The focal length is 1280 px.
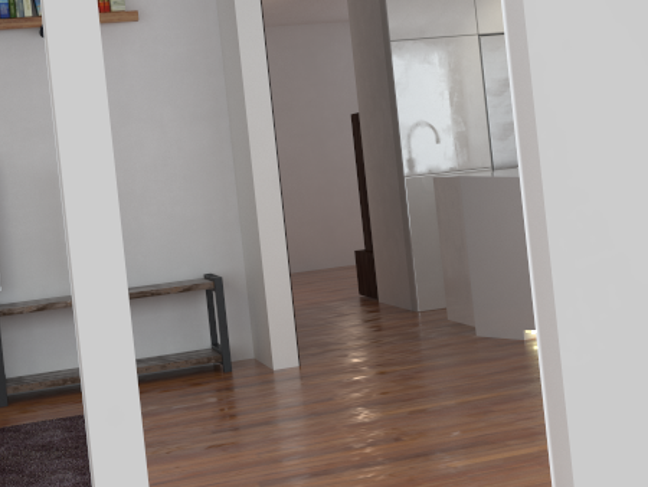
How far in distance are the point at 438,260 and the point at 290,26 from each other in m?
5.10

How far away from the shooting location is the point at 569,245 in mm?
2380

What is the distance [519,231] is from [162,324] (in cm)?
204

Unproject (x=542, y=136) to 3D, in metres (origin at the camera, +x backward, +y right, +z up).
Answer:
(-2.36, 0.41, 0.20)

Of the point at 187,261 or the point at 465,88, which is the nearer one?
the point at 187,261

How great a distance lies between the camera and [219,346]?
7.12m

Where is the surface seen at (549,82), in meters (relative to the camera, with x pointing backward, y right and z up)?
(-2.36, 0.42, 0.30)

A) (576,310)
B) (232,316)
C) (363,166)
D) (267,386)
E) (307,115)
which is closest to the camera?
(576,310)

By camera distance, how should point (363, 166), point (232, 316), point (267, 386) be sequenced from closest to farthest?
point (267, 386) → point (232, 316) → point (363, 166)

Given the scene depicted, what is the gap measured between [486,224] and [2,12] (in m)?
2.79

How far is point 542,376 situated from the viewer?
248 centimetres

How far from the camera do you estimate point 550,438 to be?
2476 mm

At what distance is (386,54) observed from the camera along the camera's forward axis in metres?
8.57

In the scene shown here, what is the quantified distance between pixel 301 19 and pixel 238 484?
343 inches

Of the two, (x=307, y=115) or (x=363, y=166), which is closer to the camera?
(x=363, y=166)

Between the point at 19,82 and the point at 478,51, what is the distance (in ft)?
10.4

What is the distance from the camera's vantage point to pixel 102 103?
2.17 m

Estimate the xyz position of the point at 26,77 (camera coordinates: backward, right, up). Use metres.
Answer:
(-6.97, -1.59, 0.90)

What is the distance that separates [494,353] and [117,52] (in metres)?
2.64

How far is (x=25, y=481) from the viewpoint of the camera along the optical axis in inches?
186

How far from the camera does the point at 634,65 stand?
94.5 inches

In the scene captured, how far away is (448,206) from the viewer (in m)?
7.34

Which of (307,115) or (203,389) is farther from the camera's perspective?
(307,115)
